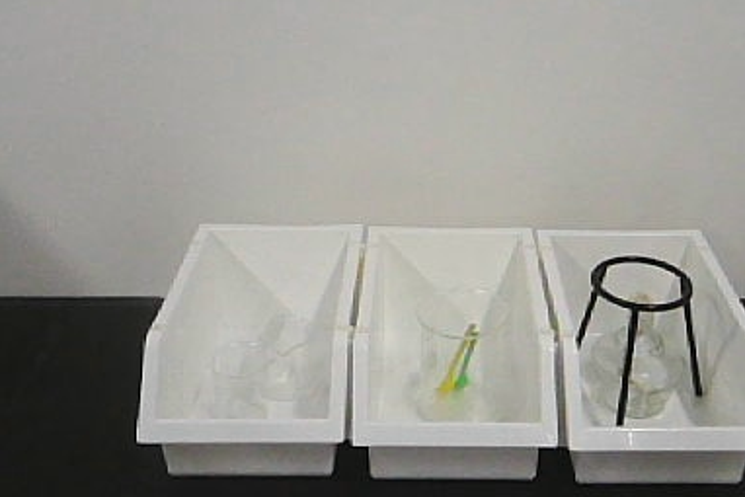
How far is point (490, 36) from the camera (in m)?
0.885
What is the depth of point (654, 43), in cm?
88.2
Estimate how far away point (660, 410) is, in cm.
82.5
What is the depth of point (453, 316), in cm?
91.9
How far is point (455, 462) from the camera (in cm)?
74.5
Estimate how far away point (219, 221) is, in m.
0.957
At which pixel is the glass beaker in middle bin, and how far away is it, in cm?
(459, 375), 81.8 cm
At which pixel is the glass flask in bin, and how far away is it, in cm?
(654, 367), 85.6 cm
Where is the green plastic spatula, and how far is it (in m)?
(463, 381), 0.826 m
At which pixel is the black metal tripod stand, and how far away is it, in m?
(597, 293), 0.899 m
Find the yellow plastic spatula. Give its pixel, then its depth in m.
(447, 384), 0.828 m
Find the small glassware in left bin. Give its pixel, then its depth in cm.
(252, 379), 84.2 cm
